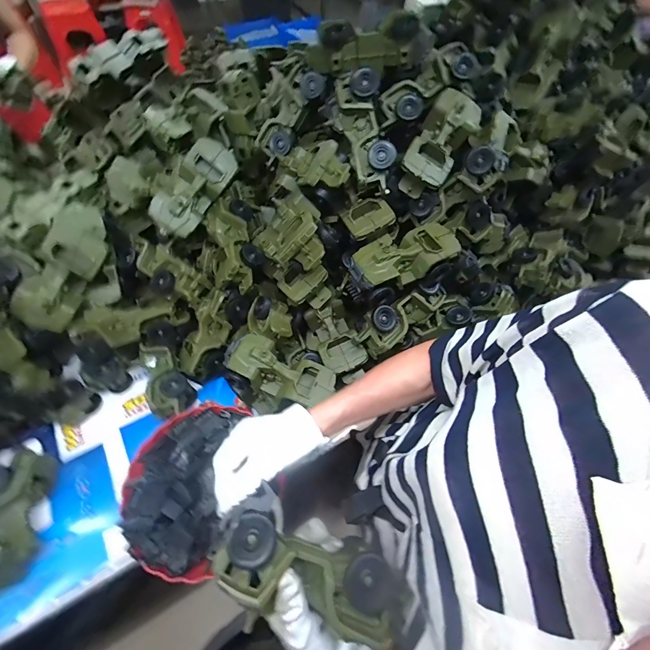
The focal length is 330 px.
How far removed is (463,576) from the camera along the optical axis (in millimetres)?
228

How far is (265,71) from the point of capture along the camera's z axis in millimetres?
752

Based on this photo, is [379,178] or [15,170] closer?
[379,178]

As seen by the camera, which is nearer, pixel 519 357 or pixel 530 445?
pixel 530 445

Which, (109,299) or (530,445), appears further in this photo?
(109,299)

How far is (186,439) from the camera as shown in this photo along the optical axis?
1.800 feet

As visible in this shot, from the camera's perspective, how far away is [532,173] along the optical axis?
0.635 meters

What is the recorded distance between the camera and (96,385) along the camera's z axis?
61.4cm

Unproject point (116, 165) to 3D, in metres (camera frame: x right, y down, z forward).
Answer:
(-0.369, -0.282, 0.587)

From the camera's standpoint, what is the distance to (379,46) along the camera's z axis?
0.555 m

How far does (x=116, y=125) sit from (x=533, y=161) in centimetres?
77.7

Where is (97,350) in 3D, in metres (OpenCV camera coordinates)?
(-0.395, 0.045, 0.576)

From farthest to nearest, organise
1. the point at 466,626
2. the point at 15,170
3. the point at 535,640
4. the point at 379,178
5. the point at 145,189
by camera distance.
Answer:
1. the point at 15,170
2. the point at 145,189
3. the point at 379,178
4. the point at 466,626
5. the point at 535,640

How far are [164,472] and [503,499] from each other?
0.519 meters

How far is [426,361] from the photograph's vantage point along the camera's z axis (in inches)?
15.93

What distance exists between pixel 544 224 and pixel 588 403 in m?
0.679

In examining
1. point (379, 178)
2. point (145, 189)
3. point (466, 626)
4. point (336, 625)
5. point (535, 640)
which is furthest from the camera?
point (145, 189)

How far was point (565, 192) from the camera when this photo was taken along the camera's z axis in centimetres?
69.4

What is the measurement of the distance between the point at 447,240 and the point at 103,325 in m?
0.598

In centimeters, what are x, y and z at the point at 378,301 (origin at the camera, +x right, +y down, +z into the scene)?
(8.9, -3.9, 54.8)

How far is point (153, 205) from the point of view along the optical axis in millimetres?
561

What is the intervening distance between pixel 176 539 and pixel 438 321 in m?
0.550

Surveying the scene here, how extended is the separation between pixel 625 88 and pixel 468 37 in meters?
0.360
